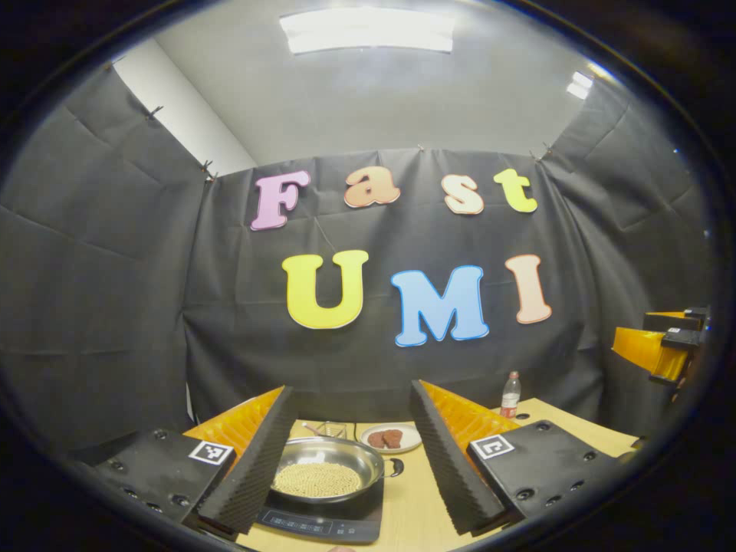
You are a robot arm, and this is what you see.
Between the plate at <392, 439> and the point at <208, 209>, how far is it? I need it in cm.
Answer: 147.6
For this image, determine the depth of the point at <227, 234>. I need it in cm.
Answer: 104.9
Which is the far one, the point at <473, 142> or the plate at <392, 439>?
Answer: point at <473, 142>
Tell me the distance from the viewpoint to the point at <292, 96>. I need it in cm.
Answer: 174.4
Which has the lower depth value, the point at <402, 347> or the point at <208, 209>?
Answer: point at <402, 347>
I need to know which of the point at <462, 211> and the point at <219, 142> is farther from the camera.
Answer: point at <219, 142>
